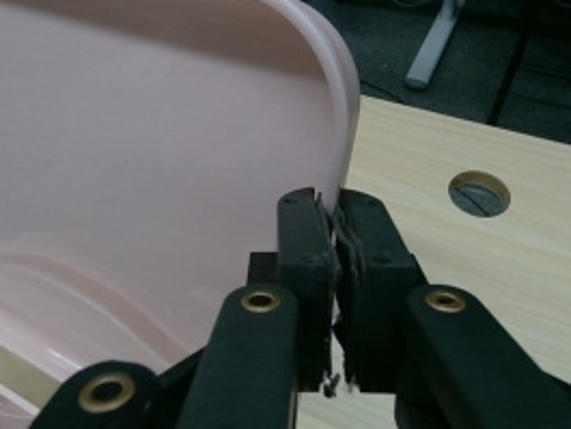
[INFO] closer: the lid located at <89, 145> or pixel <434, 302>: Pixel <434, 302>
